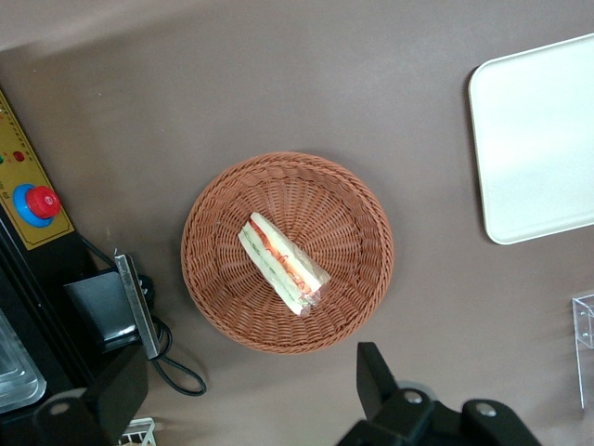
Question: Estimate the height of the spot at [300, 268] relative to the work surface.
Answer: It's 104 mm up.

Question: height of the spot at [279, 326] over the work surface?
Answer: Its height is 26 mm.

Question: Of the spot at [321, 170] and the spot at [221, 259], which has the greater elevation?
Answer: It's the spot at [321, 170].

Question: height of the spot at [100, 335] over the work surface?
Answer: It's 71 mm up.

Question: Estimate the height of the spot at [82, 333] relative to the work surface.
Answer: It's 95 mm up.

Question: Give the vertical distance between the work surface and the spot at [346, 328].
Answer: It's 54 mm up.

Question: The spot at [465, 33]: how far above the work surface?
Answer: Its height is 0 mm.

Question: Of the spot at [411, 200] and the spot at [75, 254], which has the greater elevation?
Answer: It's the spot at [75, 254].

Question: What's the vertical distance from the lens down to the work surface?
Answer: It's 523 mm up.

